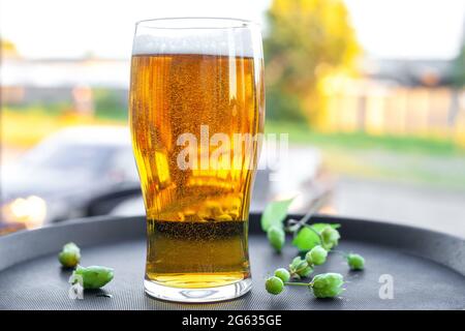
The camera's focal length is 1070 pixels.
the green hop cone seen at column 92, row 276 depth:
22.7 inches.
depth reading for pixel column 66, row 261:
24.9 inches.
pixel column 215, row 50 camera range:
22.8 inches.
the glass of beer seen at column 197, row 152 distance from viewpoint:
23.1 inches.
pixel column 158, row 185 depth value:
23.5 inches.
the glass of beer seen at column 197, row 152 to pixel column 66, row 261 dist:
4.4 inches.
range the green hop cone seen at column 92, row 276 to pixel column 158, row 185:
2.5 inches.
pixel column 215, row 50 / pixel column 427, row 280 distance:
6.9 inches.
